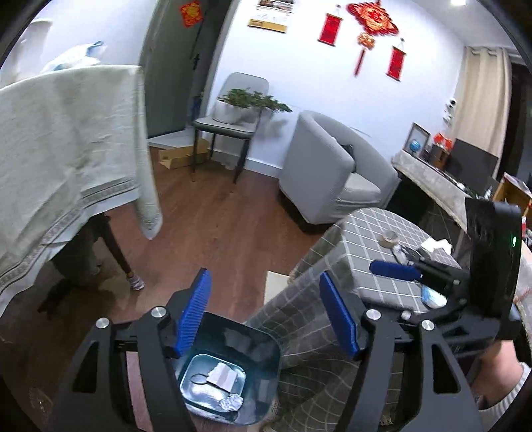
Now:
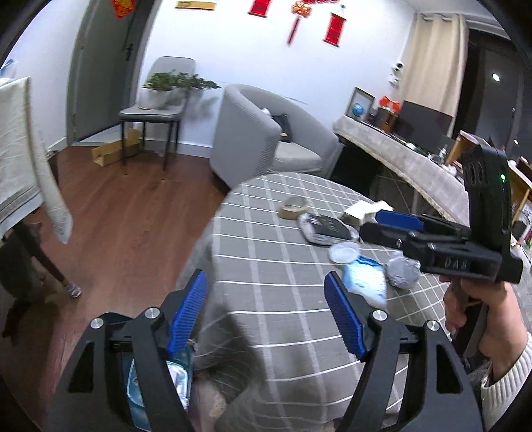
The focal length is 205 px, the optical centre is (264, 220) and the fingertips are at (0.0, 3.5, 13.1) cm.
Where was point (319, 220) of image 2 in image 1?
[407, 250]
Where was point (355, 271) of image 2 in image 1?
[434, 297]
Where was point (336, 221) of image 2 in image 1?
[416, 253]
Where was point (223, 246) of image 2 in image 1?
[355, 263]
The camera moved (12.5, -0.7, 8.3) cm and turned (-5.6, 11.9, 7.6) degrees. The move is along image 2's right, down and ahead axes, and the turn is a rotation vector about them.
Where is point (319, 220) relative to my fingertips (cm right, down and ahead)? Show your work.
Same point in image 1: (407, 250)
Lens distortion: too large to triangulate
Estimated depth ~ 28.5 cm
Right of the camera ~ 7.9 cm
Down from the camera ~ 0.0 cm
Offset = (right, down, depth) - fingertips = (7.9, 0.0, 28.5) - (0.0, 3.5, 13.1) = (7.9, -3.5, 15.4) cm
Between the fingers? no
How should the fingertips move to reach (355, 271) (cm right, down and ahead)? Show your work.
Same point in image 1: (434, 297)
Lens distortion: too large to triangulate
Estimated depth ~ 22.3 cm
Right of the camera ~ 11.0 cm
Down from the camera ~ 6.2 cm
Offset = (right, down, depth) - fingertips = (11.0, 6.2, 22.3) - (0.0, 3.5, 13.1) = (11.0, 2.7, 9.2) cm
Between the fingers? no
